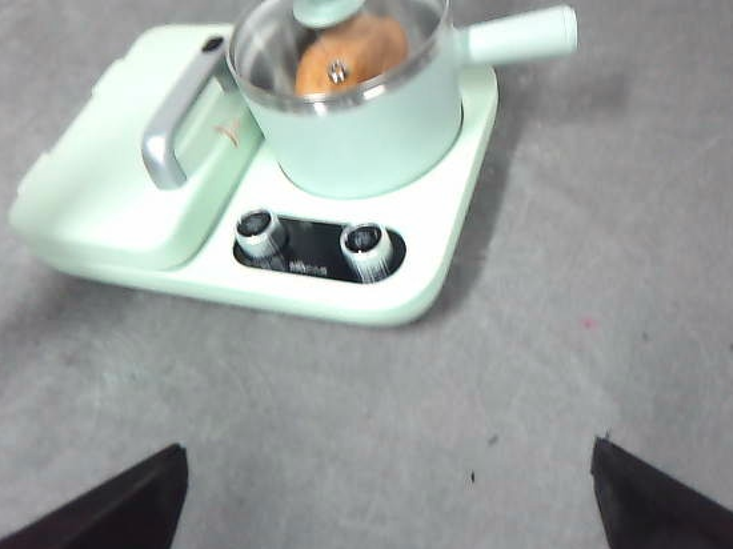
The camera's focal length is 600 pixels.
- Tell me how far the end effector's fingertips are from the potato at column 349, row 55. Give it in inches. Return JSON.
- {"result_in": 13.6}
